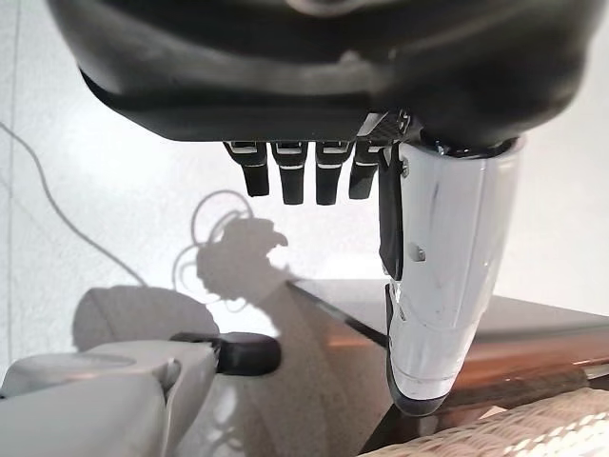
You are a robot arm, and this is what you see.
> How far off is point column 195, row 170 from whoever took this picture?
I'd say 532 mm.
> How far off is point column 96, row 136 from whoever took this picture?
I'd say 507 mm.
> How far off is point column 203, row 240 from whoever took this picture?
I'd say 519 mm.
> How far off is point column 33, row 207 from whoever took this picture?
I'd say 471 mm.
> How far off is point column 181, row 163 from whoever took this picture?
I'd say 529 mm.
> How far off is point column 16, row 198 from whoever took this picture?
I'd say 468 mm.
